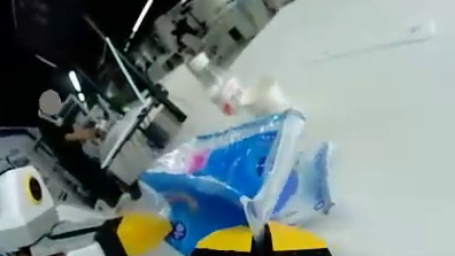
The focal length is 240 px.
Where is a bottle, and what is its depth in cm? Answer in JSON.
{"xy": [223, 87], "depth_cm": 40.2}
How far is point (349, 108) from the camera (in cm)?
33.7
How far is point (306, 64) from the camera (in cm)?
52.9
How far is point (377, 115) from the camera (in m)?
0.291
